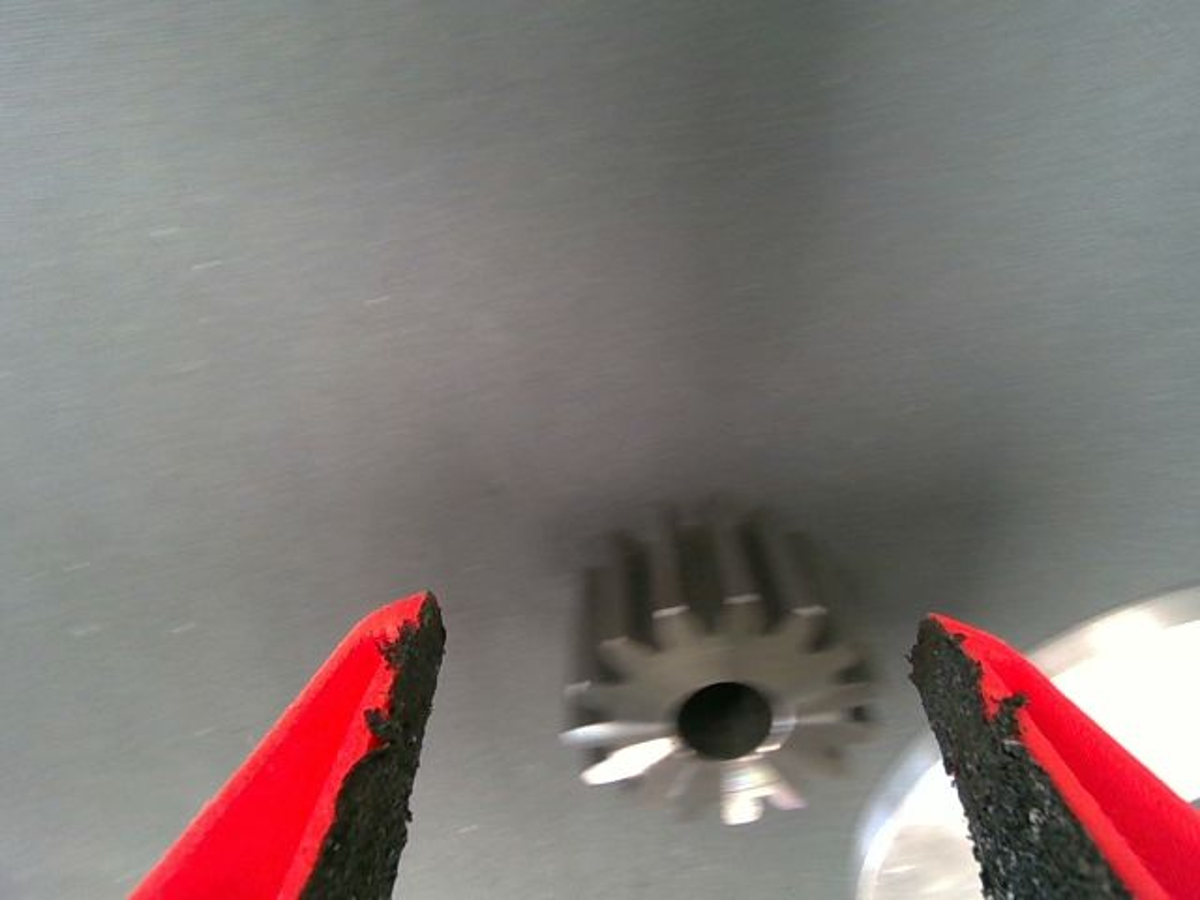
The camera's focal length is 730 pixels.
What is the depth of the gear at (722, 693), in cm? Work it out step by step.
Real span ~ 4.2 cm
Edges: (702, 812), (752, 520)
Span in pixels = sqrt((752 - 702)**2 + (812 - 520)**2) = 296 px
Depth = focal length * real span / span in pixels = 730 * 4.2 / 296 = 10.4 cm
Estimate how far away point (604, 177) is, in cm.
8.5
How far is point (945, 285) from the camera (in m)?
0.093
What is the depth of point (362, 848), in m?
0.067
